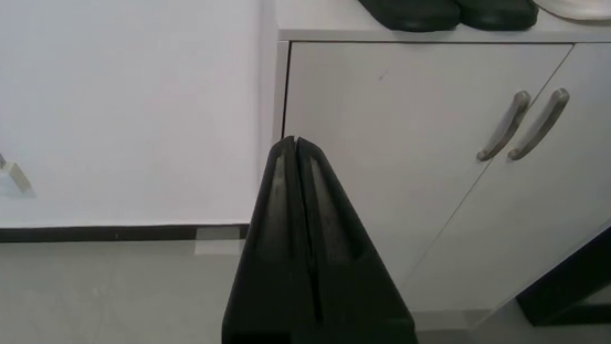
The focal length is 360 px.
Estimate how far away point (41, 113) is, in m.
0.623
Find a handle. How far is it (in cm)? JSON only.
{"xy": [560, 95], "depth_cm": 31.3}
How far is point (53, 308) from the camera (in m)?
0.802
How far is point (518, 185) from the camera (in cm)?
41.9
